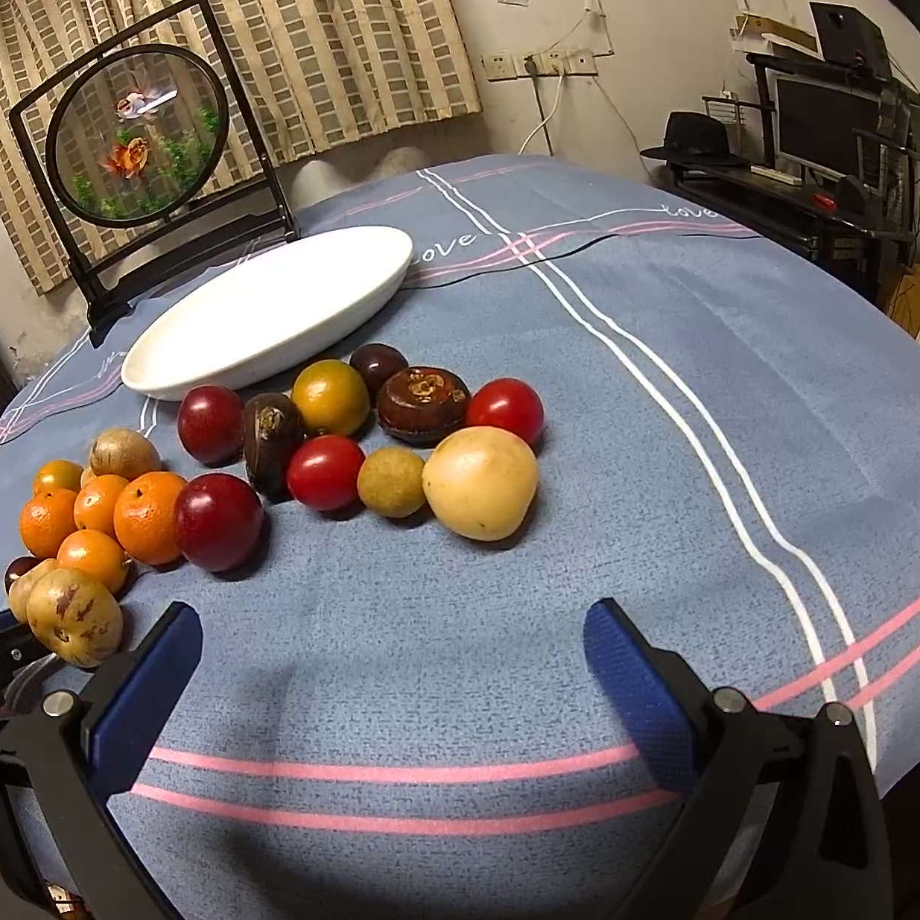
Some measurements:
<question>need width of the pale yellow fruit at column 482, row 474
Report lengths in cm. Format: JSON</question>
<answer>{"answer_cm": 3.6}</answer>
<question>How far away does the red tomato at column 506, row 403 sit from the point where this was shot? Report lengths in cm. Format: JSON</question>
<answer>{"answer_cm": 16.6}</answer>
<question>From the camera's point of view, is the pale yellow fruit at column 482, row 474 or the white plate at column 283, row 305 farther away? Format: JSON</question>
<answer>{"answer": "white plate"}</answer>
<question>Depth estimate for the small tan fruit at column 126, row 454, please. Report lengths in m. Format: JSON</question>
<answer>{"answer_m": 0.217}</answer>
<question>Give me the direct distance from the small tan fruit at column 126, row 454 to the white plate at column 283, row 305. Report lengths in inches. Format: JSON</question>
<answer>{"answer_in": 8.2}</answer>
